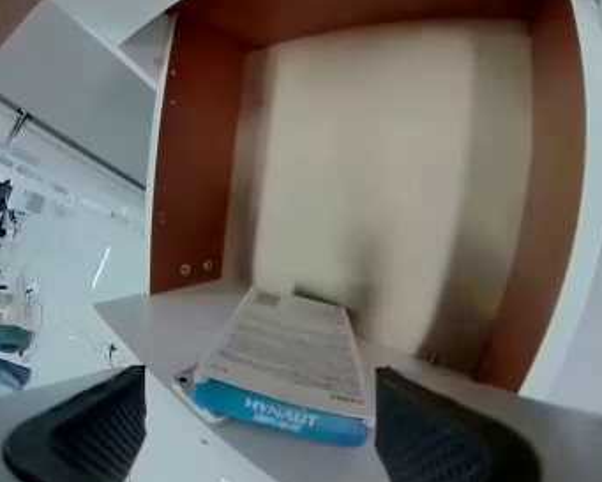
(1) I'm trying to figure out if the surface at (x=96, y=256) or the surface at (x=242, y=48) is closer to the camera. Which?
Solution: the surface at (x=242, y=48)
(2) what is distance of the open drawer @ (x=383, y=177) to the camera
Solution: 0.211 metres
(3) Determine whether the surface at (x=92, y=212) is positioned at a distance of less than 3 metres from the camera.
Solution: yes
(4) What's the range from the camera to the surface at (x=9, y=221)?
Solution: 1.881 metres
(5) Camera-to-surface at (x=113, y=163) range?
Solution: 0.489 metres
(6) What's the distance to the surface at (x=186, y=302) from the camera position?
Solution: 0.231 metres
